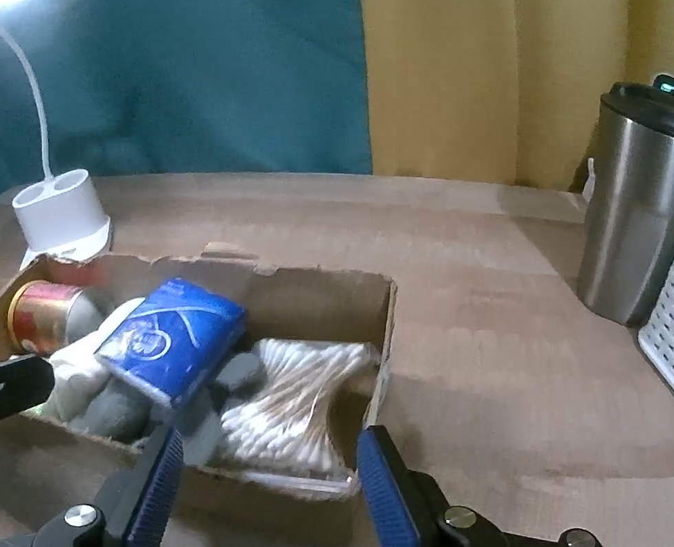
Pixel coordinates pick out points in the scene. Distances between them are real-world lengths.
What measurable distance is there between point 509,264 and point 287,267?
20.7 cm

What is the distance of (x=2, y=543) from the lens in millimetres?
50

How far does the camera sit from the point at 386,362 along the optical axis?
176mm

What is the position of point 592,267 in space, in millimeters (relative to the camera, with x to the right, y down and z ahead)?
(194, -10, 280)

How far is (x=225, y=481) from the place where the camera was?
0.441 feet

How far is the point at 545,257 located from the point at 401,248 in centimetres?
13.1

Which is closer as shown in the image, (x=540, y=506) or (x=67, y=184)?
(x=540, y=506)

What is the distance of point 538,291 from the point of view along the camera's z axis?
0.31 meters

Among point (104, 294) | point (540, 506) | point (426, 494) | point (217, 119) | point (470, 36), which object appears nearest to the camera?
point (426, 494)

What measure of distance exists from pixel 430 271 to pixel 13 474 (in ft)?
1.10

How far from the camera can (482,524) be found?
0.07m

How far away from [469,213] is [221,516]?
34.7 cm

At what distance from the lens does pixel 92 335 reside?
22.5cm

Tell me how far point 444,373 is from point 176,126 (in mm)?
421

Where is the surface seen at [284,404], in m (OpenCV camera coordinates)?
(-0.024, 0.062, 0.195)

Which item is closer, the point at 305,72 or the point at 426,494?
the point at 426,494

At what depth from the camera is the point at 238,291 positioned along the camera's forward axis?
241mm

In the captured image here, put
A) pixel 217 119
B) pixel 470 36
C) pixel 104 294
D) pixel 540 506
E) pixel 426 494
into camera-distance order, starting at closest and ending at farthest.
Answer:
pixel 426 494, pixel 540 506, pixel 104 294, pixel 470 36, pixel 217 119

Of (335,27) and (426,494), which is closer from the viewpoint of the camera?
(426,494)

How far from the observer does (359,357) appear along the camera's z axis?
8.20 inches

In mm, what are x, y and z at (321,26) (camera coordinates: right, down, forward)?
(-6, -250, 379)

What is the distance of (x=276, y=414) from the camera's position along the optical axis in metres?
0.19

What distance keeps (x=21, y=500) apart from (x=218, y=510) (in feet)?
0.45
